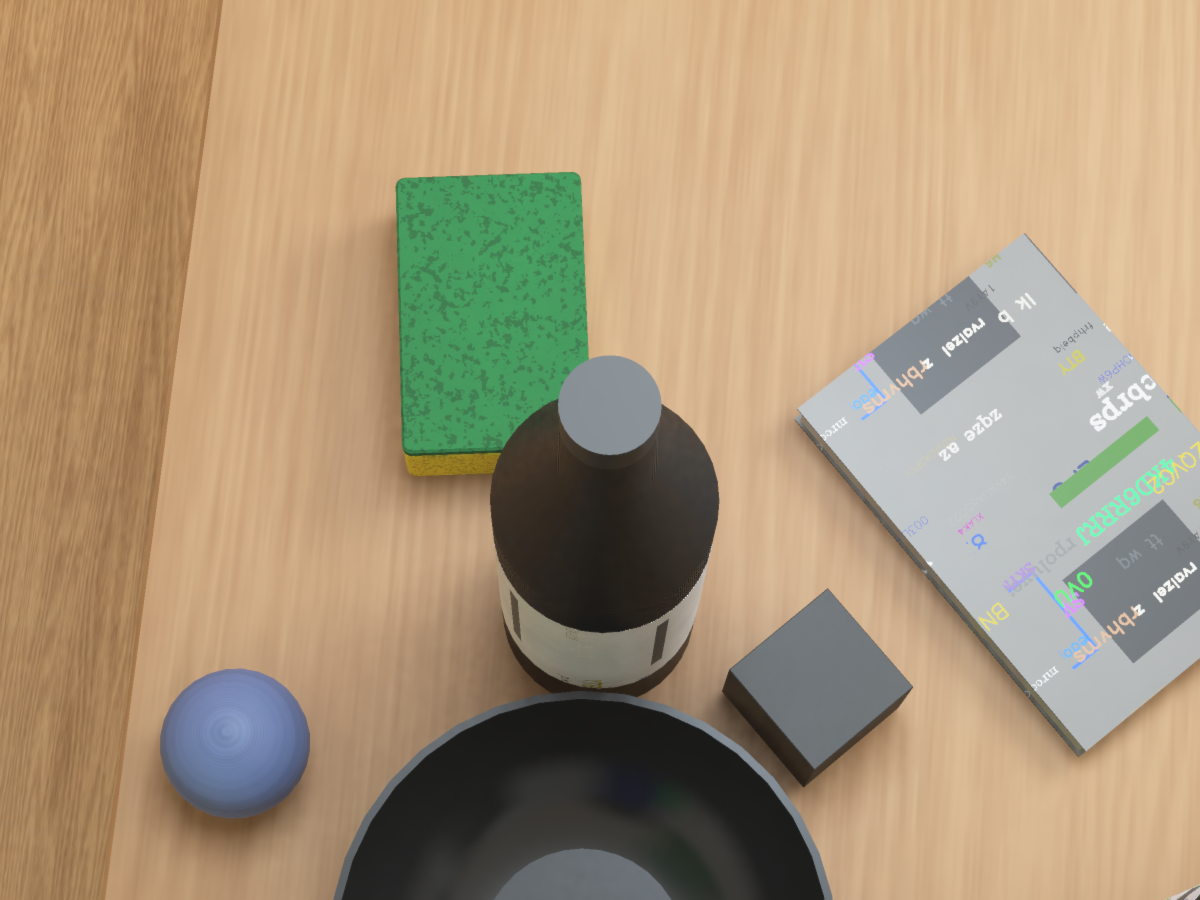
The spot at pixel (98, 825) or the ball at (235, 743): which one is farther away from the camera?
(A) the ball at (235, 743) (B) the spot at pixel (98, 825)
(B)
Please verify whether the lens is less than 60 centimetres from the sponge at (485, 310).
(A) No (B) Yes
(A)
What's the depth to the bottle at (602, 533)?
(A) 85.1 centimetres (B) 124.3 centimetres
(A)
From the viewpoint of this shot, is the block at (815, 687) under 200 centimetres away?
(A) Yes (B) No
(A)
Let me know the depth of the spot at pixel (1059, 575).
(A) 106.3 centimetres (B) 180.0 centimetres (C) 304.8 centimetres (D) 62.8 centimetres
(A)
